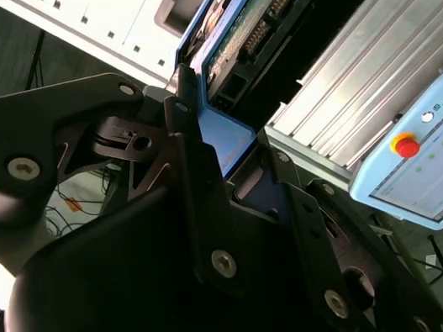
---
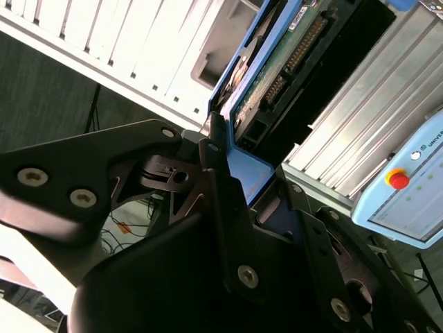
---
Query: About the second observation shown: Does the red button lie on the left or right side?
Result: right
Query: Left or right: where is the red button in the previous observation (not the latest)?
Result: right
